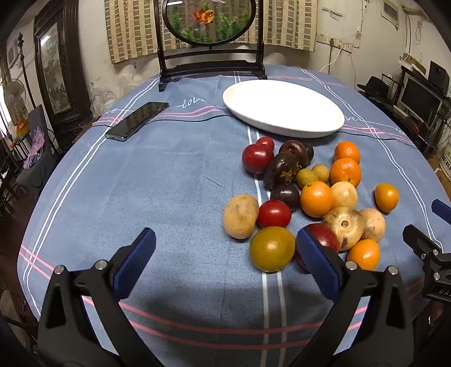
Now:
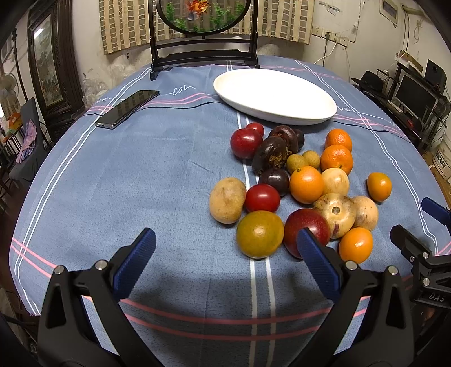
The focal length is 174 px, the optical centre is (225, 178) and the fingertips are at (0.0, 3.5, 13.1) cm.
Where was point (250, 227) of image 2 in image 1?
[263, 242]
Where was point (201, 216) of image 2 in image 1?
[214, 231]
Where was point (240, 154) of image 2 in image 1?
[251, 170]
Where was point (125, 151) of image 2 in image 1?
[137, 164]
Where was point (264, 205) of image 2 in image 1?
[276, 221]
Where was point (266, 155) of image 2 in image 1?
[277, 171]
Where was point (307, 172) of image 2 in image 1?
[318, 187]
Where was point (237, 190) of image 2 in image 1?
[250, 207]
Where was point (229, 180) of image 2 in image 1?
[242, 197]
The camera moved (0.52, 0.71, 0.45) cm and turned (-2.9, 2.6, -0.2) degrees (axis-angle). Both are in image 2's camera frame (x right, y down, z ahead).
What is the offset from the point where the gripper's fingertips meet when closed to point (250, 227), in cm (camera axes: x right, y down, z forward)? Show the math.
In image 1: (263, 242)
Lens distortion: small
With the camera's turn undone = (263, 242) rotated by (2.9, -2.6, 0.2) degrees = (254, 232)
Disparity in y = 232 - 227 = 5 px, too small to triangulate
Depth by eye: about 12.4 cm
Right of the camera: about 1.9 cm
Down from the camera: about 3.6 cm
Offset = (right, down, depth) - fingertips = (1.9, 3.6, 12.4) - (0.0, 3.5, 13.1) = (1.9, 0.1, -0.7) cm
Would closing now pinch that exact spot? yes
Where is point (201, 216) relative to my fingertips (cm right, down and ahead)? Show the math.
In image 1: (214, 231)
Lens distortion: small
With the camera's turn undone = (214, 231) rotated by (2.9, -2.6, 0.2) degrees = (206, 222)
Disparity in y = 222 - 216 = 6 px, too small to triangulate
Depth by eye: about 16.1 cm
Right of the camera = (x - centre x) * depth / focal length = (201 - 225) * 16.1 / 174 = -2.2 cm
Down from the camera = (y - centre y) * depth / focal length = (216 - 178) * 16.1 / 174 = 3.5 cm
Offset = (right, down, depth) - fingertips = (-2.2, 3.5, 16.1) - (0.0, 3.5, 13.1) = (-2.2, 0.0, 3.0) cm
Would closing now pinch that exact spot? no
